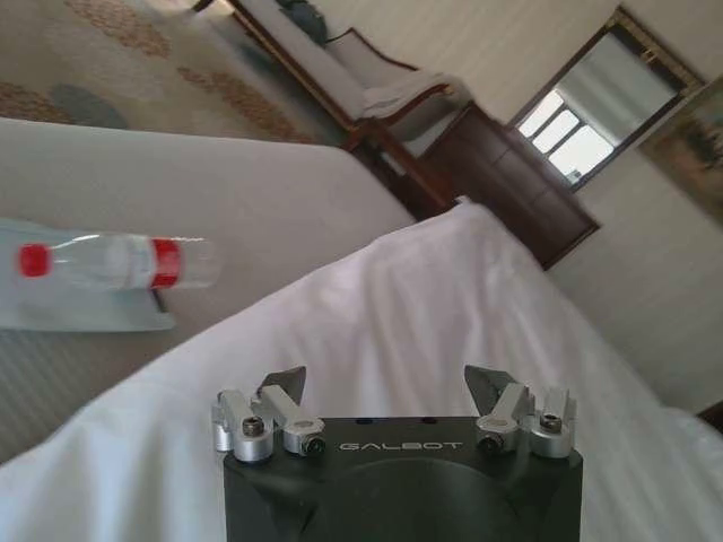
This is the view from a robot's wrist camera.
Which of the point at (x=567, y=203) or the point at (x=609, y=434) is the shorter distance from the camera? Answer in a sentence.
Pretty sure it's the point at (x=609, y=434).
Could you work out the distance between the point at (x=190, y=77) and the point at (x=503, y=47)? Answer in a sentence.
It comes to 2.17 m.
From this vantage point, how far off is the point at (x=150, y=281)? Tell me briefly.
Close to 0.50 m.
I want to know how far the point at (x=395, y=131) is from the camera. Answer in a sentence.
It's roughly 2.93 m from the lens.
